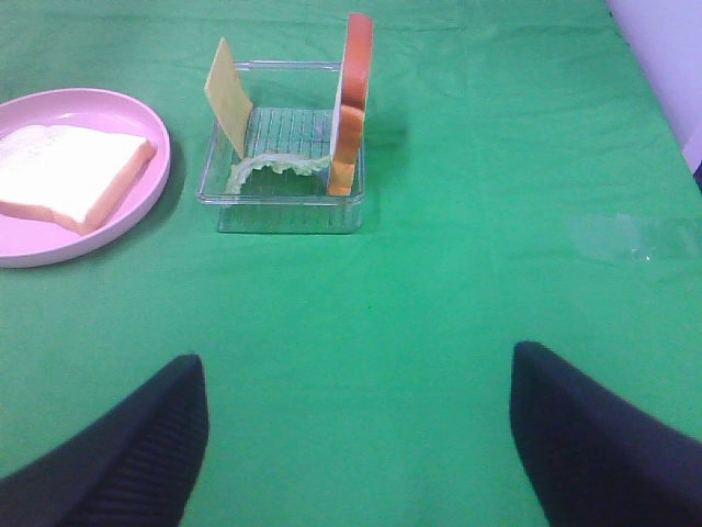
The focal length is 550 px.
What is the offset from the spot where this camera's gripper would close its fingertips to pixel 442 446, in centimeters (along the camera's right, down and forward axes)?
(5.8, 9.7, 22.8)

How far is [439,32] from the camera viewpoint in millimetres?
674

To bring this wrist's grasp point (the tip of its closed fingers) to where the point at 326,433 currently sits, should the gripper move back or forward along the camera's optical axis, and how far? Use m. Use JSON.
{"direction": "forward", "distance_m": 0.232}

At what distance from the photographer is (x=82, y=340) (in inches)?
15.49

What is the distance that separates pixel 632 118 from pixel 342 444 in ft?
1.471

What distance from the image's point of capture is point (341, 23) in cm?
68.5

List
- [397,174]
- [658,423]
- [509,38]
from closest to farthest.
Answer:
[658,423] < [397,174] < [509,38]

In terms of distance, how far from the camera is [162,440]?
0.309ft

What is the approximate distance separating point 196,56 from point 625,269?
49.7cm

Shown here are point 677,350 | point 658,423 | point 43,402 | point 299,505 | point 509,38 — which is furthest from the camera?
point 509,38

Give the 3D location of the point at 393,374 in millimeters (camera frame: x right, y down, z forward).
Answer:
(29, 91, 379)

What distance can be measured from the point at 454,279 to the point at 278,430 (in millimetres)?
177

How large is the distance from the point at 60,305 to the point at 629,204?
47.6 centimetres

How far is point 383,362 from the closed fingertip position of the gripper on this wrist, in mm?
271

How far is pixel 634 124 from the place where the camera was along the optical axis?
562mm

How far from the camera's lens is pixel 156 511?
9.2 centimetres

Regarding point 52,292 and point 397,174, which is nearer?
point 52,292

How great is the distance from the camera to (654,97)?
1.948ft

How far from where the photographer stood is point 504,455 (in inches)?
13.60

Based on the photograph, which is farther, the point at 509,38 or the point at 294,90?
the point at 509,38

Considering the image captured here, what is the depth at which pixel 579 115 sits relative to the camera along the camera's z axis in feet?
1.871

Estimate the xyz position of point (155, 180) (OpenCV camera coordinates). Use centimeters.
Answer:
(-17.3, -5.5, 48.5)

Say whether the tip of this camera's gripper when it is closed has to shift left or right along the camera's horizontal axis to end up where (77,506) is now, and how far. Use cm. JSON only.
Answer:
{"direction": "left", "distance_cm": 3.3}

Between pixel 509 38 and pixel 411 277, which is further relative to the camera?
pixel 509 38

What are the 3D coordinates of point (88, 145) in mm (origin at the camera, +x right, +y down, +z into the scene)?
(-234, -87, 491)

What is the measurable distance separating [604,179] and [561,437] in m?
0.467

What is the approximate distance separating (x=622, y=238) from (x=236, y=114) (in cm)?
36.4
